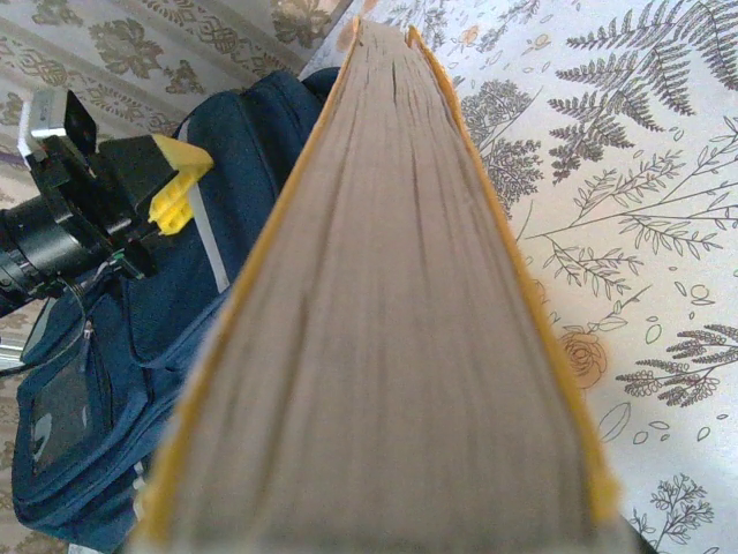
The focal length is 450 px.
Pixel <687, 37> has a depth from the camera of 20.7 cm.
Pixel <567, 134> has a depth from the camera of 24.0 cm.
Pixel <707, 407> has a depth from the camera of 16.5 cm.
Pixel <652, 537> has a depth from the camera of 16.6 cm.
